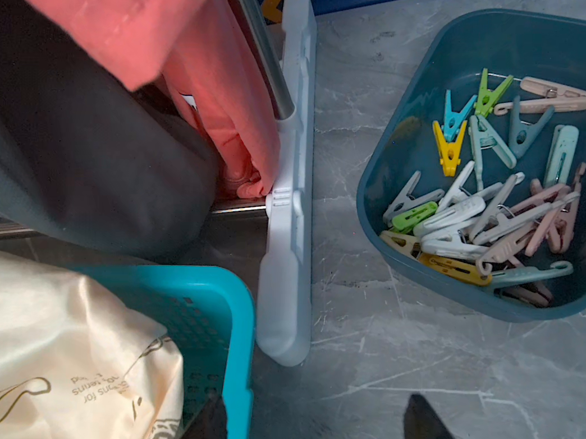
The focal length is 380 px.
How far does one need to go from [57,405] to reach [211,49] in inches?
8.01

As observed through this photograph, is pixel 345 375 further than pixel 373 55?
No

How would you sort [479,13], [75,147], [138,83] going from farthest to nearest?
[479,13] > [75,147] > [138,83]

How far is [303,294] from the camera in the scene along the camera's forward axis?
0.985ft

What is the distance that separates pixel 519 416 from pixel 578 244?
0.406 feet

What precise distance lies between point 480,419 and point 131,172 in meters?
0.28

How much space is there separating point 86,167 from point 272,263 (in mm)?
139

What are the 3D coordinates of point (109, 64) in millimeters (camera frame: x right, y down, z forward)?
(-39, -31, 83)

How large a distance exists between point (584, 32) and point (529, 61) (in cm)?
5.0

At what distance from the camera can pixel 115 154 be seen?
0.24 m

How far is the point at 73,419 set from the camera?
225 millimetres

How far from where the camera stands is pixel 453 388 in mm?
268

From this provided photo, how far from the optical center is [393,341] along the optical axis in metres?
0.29

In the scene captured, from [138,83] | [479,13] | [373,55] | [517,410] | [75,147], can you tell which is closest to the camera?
[138,83]

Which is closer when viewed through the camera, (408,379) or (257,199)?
(408,379)

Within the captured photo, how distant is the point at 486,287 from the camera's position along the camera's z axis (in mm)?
264

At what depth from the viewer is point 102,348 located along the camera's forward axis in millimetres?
211

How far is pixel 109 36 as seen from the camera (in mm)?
77

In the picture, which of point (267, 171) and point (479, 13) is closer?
point (267, 171)

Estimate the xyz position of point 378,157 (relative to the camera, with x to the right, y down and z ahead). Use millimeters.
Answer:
(66, -45, 287)

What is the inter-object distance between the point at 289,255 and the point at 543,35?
0.29m

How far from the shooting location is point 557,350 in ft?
0.85

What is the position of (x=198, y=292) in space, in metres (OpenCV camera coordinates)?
(-0.058, 0.042, 0.240)
